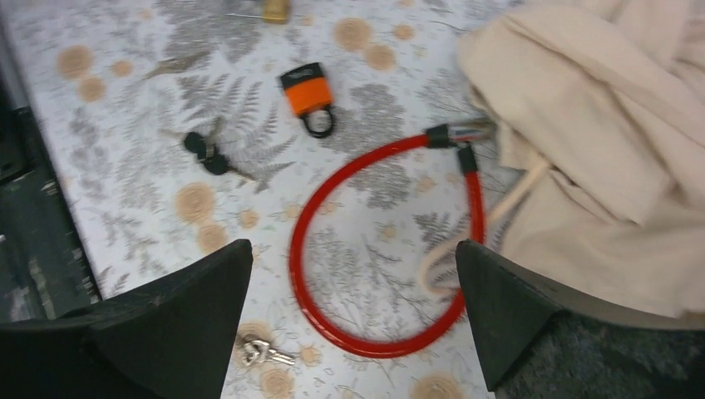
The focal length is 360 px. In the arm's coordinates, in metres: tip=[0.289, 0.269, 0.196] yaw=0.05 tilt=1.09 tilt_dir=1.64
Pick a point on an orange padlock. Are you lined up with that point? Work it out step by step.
Orange padlock: at (304, 83)
Where the gripper would land if lowered vertically: (364, 265)
Error right in the image ≈ -0.056 m
Error up in the image ≈ 0.173 m
Image right, in the arm's axes = (cos(yaw), sin(yaw)) = (cos(0.05), sin(0.05)) = (0.999, 0.050)
Image up, in the arm's axes = (-sin(yaw), cos(yaw)) = (-0.050, 0.999)
Move = error right · image right + error up · image up = -0.056 · (0.999, 0.050) + 0.173 · (-0.050, 0.999) = (-0.065, 0.170) m
New position = tip + move = (0.289, 0.269) + (-0.065, 0.170) = (0.224, 0.439) m
Distance to move = √((-0.065)² + 0.170²) = 0.182 m
Lined up (within 0.02 m)? 0.182 ≥ 0.02, so no
